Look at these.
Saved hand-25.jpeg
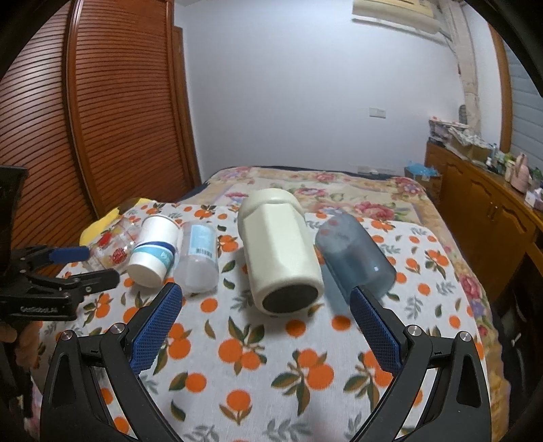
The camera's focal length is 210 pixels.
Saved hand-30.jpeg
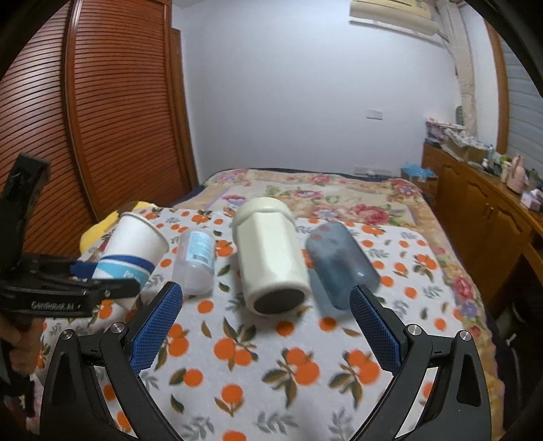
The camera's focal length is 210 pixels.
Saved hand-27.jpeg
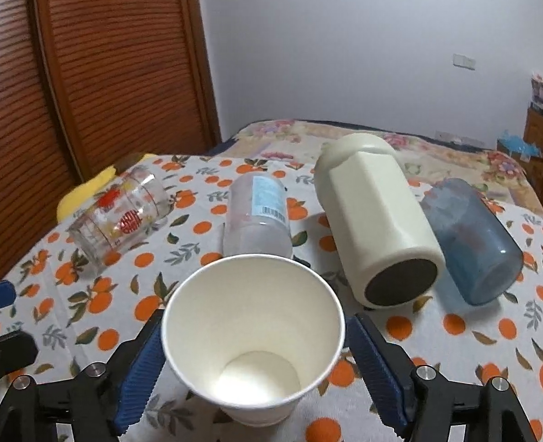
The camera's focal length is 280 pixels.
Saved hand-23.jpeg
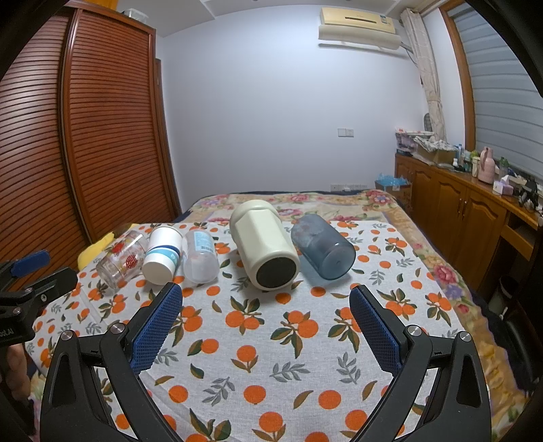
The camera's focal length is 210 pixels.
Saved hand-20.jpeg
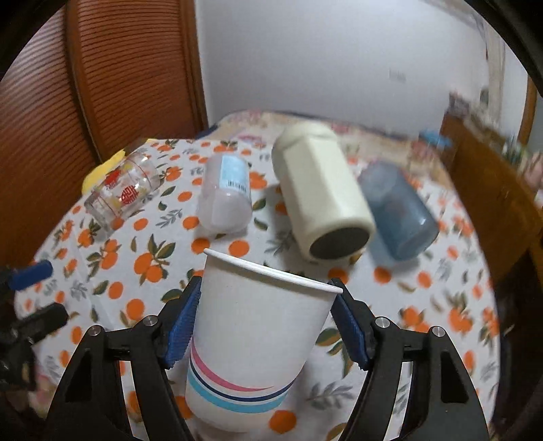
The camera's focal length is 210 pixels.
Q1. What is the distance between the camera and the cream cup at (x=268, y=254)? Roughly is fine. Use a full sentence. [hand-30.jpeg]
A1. Measured from the camera, the cream cup at (x=268, y=254) is 0.2 m away.

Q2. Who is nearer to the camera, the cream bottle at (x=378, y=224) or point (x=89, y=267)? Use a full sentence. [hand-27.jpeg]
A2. Looking at the cream bottle at (x=378, y=224) and point (x=89, y=267), the camera sits closer to the cream bottle at (x=378, y=224).

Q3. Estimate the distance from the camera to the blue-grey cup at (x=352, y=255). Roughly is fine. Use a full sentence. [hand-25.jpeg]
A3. The distance between the lens and the blue-grey cup at (x=352, y=255) is 0.2 m.

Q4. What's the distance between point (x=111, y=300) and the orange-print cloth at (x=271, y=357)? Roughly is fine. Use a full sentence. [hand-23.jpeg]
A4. Measured in 3D, the distance from point (x=111, y=300) to the orange-print cloth at (x=271, y=357) is 0.3 m.

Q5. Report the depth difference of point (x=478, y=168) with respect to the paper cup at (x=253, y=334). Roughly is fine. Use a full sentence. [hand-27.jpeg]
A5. How much farther point (x=478, y=168) is than the paper cup at (x=253, y=334) from the camera: 0.8 m.

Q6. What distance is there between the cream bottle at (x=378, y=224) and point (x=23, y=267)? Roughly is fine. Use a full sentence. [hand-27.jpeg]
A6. The real-world distance between the cream bottle at (x=378, y=224) and point (x=23, y=267) is approximately 0.4 m.

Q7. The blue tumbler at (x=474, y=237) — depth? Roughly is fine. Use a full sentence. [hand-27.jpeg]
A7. The range from the camera to the blue tumbler at (x=474, y=237) is 0.2 m.

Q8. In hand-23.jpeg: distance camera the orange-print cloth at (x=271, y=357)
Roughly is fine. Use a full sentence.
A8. The z-distance from the camera to the orange-print cloth at (x=271, y=357) is 0.2 m.

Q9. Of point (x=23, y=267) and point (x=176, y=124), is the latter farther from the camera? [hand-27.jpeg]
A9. yes

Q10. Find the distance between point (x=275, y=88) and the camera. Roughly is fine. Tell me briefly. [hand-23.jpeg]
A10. Point (x=275, y=88) appears at a camera distance of 1.8 m.

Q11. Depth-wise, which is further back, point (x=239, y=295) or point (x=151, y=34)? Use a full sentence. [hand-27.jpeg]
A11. Looking at point (x=239, y=295) and point (x=151, y=34), the one further back is point (x=151, y=34).

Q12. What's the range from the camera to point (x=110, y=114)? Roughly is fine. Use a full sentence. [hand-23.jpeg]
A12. Judging by eye, point (x=110, y=114) is 0.7 m from the camera.

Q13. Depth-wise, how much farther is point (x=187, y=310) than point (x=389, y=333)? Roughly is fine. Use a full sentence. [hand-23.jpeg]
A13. Point (x=187, y=310) is more remote from the camera than point (x=389, y=333) by 0.2 m.

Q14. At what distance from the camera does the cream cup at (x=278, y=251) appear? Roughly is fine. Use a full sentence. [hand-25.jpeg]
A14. Relative to the camera, the cream cup at (x=278, y=251) sits at a depth of 0.2 m.

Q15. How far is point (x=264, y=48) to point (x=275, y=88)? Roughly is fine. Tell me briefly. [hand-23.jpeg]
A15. The straight-line distance between point (x=264, y=48) and point (x=275, y=88) is 0.5 m.

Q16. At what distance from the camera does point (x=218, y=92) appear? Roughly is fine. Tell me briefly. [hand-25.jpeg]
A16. Measured from the camera, point (x=218, y=92) is 1.8 m away.

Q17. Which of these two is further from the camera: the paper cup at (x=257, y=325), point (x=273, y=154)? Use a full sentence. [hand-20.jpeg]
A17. Out of the paper cup at (x=257, y=325) and point (x=273, y=154), the one further from the camera is point (x=273, y=154).

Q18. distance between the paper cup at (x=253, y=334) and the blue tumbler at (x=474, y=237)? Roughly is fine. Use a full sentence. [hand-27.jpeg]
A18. The 3D distance between the paper cup at (x=253, y=334) and the blue tumbler at (x=474, y=237) comes to 0.2 m.

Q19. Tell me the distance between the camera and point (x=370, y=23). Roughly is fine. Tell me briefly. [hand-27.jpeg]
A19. From the lens, point (x=370, y=23) is about 1.5 m away.

